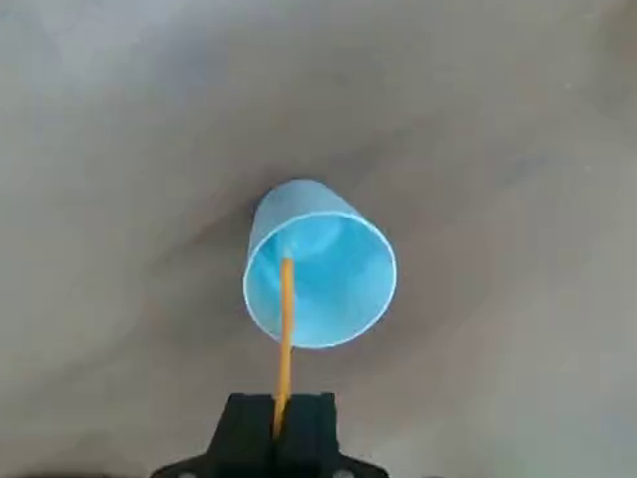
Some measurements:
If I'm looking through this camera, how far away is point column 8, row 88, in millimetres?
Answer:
257 millimetres
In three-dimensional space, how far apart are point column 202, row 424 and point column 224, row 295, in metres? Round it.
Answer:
0.11 metres
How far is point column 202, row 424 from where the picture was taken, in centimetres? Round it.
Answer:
37 centimetres
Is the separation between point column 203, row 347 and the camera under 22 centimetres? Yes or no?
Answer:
no
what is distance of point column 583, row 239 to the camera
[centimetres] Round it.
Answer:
36 centimetres
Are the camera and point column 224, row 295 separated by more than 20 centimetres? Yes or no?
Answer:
yes
